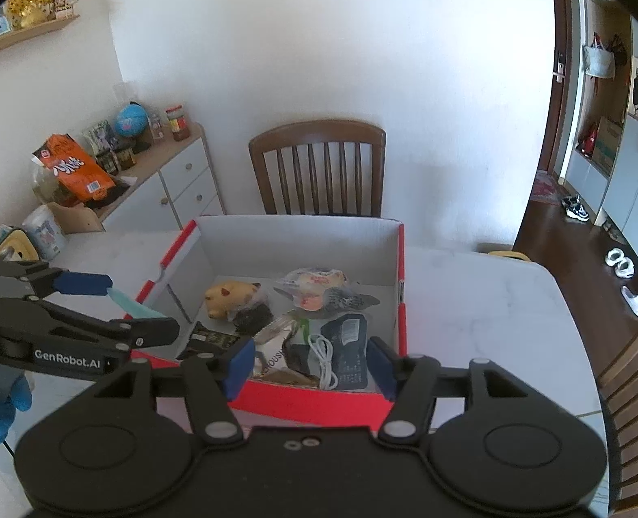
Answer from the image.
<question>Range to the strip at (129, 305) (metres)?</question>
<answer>The strip at (129, 305) sits about 0.20 metres away.</answer>
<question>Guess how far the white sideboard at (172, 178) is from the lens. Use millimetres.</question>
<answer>About 903 millimetres.</answer>
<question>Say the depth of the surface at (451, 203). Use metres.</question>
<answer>It's roughly 1.08 metres from the lens.</answer>
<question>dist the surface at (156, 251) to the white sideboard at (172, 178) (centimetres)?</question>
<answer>roughly 49 centimetres</answer>
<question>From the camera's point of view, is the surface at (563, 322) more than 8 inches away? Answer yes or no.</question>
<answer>yes</answer>
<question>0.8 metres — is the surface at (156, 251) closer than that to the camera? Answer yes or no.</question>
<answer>yes</answer>
